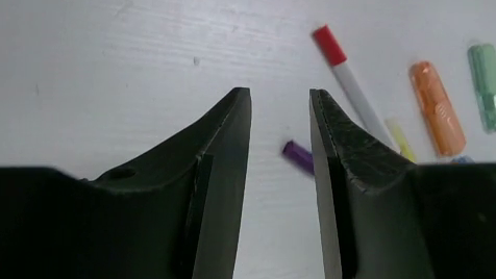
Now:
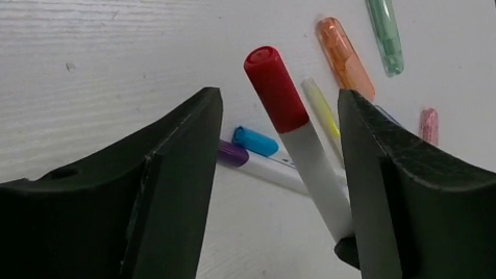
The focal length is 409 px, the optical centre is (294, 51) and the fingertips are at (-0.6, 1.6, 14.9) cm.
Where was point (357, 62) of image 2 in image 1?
[449, 109]
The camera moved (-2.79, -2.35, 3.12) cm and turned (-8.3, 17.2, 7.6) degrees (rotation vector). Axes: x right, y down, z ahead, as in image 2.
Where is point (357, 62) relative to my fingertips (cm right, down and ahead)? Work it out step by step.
Same point in image 1: (449, 109)
Lens distortion: small
Corrected for the turn = (449, 109) rotated by (8.3, -17.2, -7.6) degrees = (321, 36)
Disparity in x = 321 - 357 = -36 px
Pixels from centre = 321 - 294 = 27 px
Depth = (focal length * move right - pixels from centre * move ahead) / disparity = (409 * (-2.79) - 27 * 3.12) / (-36) = (-1141.11 - 84.24) / (-36) = -1225.35 / (-36) = 34.0 cm
Right of the camera = (x - centre x) * depth / focal length = (357 - 294) * 34.0 / 409 = 5.2 cm
Down from the camera = (y - centre y) * depth / focal length = (62 - 51) * 34.0 / 409 = 0.9 cm
From the fingertips = (right, down, depth) - fingertips = (5.2, 0.9, 34.0) - (-0.6, 1.6, 14.9) = (5.8, -0.7, 19.1) cm
Would closing now pinch that exact spot? no
